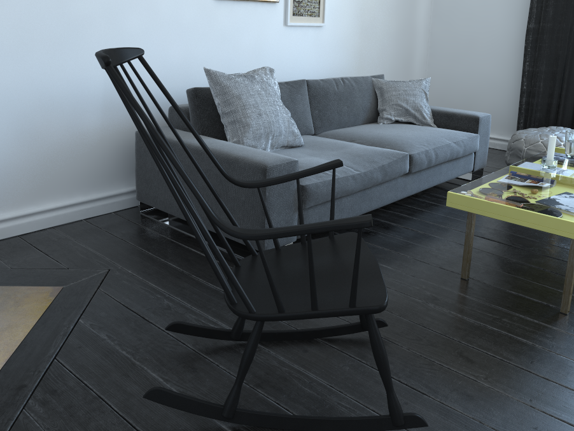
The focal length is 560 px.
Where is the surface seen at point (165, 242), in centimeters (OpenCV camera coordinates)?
(-60, 13, 284)

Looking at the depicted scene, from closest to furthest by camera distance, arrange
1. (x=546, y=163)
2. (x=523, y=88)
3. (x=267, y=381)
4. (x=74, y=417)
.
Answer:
1. (x=74, y=417)
2. (x=267, y=381)
3. (x=546, y=163)
4. (x=523, y=88)

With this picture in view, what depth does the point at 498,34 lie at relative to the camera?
4897 millimetres

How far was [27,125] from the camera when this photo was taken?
276 centimetres

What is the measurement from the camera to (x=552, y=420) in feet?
5.52

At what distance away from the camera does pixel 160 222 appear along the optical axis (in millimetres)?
3097

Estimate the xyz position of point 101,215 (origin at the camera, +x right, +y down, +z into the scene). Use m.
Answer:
(-1.04, 0.00, 3.18)

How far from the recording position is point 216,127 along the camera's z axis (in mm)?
3095

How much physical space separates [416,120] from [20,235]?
2.74 m

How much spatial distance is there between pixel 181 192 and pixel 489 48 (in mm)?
4386

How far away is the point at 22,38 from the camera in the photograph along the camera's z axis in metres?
2.62

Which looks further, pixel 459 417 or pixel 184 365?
pixel 184 365

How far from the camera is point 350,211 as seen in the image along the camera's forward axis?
2.97m

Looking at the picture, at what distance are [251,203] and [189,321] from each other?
620mm

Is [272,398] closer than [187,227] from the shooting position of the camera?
Yes

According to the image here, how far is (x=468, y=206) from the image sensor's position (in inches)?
93.0

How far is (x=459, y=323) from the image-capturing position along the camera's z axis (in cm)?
218

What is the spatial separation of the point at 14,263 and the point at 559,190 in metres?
8.33

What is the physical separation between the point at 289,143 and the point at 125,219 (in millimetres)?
1002

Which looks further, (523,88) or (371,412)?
(523,88)

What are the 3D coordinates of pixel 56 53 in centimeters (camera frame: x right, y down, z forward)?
(-116, -81, 276)

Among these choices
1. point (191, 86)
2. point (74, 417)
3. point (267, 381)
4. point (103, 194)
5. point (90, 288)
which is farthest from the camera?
point (191, 86)

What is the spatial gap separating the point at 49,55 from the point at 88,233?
3.00 ft
